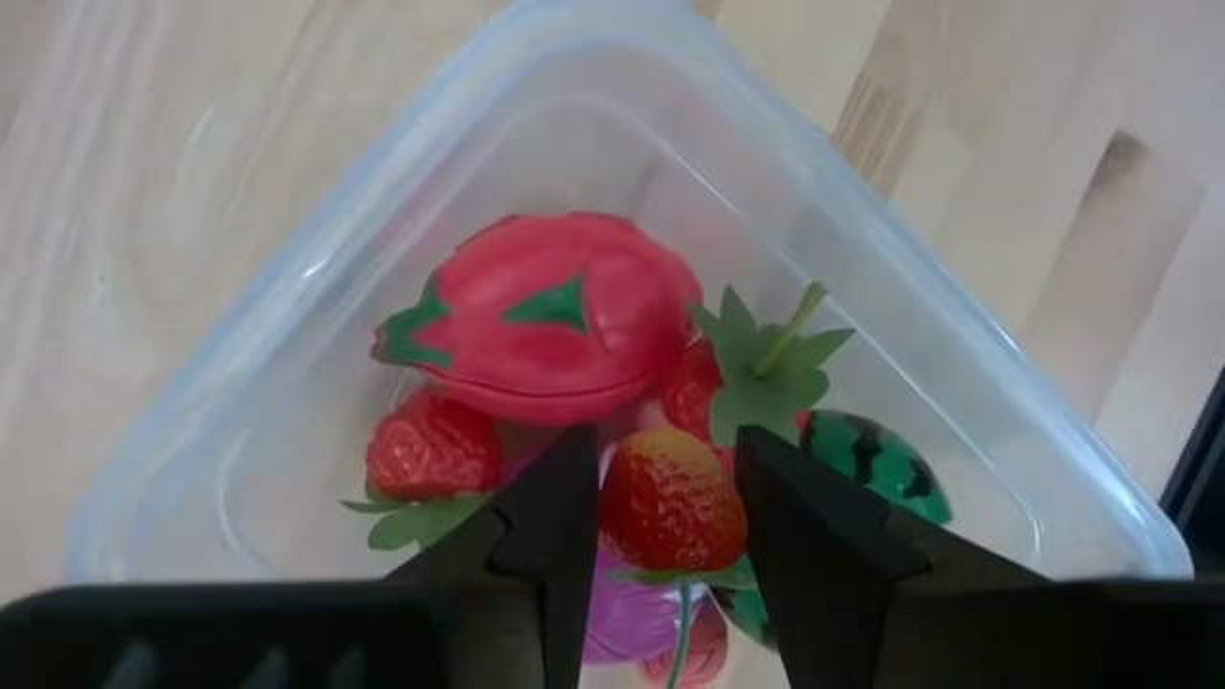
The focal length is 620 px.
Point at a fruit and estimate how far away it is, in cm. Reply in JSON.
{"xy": [674, 527], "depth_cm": 10.3}
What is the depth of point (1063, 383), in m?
0.218
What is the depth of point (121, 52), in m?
0.147
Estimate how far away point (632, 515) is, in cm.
10.6
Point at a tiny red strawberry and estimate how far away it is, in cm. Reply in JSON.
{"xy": [435, 448], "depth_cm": 14.9}
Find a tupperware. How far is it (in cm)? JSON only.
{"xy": [601, 111], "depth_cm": 17.4}
